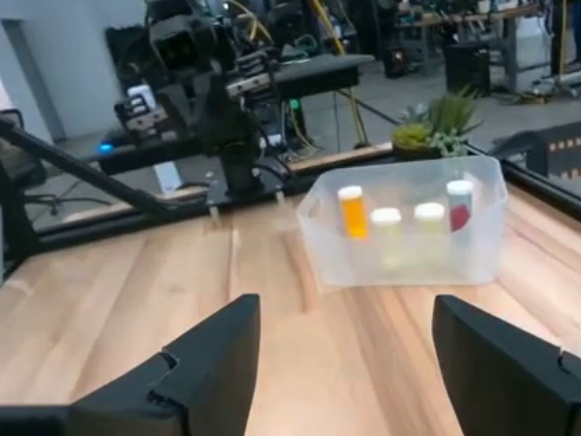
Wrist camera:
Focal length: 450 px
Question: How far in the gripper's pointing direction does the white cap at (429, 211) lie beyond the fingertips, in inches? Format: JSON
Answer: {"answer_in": 12.4}

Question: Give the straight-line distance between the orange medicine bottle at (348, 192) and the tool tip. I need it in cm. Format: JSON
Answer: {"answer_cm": 41.4}

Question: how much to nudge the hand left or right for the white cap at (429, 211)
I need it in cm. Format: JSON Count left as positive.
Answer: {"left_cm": -10.3}

